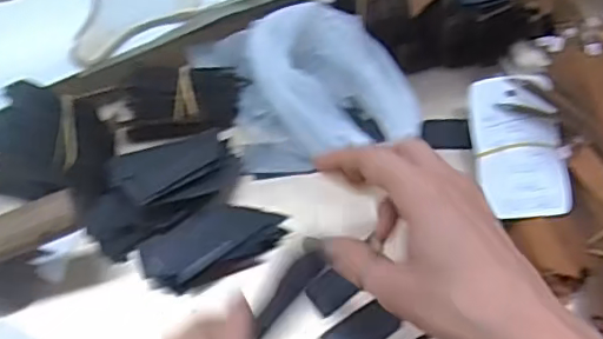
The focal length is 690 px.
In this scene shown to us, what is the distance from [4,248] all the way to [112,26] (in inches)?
6.63

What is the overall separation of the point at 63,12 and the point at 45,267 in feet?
0.568

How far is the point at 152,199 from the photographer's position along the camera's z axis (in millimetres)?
407

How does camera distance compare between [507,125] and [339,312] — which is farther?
[507,125]

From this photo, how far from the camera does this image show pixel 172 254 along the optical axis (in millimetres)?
401

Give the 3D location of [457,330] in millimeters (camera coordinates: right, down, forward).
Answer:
(69, 71, 308)

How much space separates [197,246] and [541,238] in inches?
8.04

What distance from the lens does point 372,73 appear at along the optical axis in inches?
17.89

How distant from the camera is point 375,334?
0.399m

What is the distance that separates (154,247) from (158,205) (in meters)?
0.027

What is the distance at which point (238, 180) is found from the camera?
44.9 cm

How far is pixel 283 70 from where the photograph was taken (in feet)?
1.421

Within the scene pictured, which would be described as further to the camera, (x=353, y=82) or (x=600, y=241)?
(x=353, y=82)

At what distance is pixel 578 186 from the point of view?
0.422m

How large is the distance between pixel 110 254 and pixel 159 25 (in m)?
0.154

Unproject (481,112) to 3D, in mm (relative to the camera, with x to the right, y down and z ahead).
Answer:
(119, -38, 459)

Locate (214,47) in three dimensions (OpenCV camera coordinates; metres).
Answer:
(-0.061, -0.086, 0.481)

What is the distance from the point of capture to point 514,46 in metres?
0.497

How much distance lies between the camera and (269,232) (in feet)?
1.383

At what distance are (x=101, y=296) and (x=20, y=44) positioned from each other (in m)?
0.177
